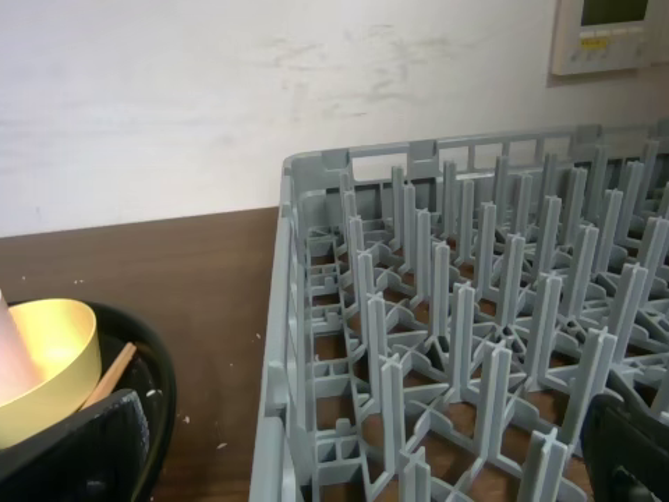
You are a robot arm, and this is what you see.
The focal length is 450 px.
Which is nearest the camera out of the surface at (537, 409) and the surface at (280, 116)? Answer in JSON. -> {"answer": "surface at (537, 409)"}
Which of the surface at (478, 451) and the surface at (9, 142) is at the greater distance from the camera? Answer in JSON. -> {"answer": "surface at (9, 142)"}
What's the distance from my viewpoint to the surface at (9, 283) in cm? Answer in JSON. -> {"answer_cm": 51.5}
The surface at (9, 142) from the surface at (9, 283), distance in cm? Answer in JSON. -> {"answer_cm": 18.0}
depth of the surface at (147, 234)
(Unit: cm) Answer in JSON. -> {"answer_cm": 59.0}
